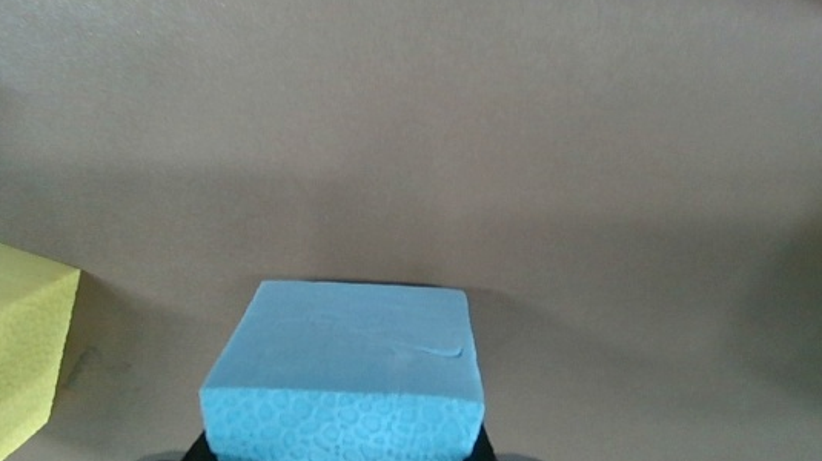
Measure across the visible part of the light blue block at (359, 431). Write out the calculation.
Physical size ≈ 5.7 cm
Edge pixels: (206, 431), (477, 431)
Size in pixels = 477 - 206 = 271 px
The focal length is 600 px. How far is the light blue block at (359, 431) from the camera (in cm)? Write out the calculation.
Distance from the camera = focal length × physical size / size in pixels = 600 × 5.7 / 271 = 12.6 cm
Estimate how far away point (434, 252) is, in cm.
18.9
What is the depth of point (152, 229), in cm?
19.3
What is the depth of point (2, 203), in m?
0.195
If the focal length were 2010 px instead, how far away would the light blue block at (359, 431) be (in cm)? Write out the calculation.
Distance from the camera = focal length × physical size / size in pixels = 2010 × 5.7 / 271 = 42.3 cm
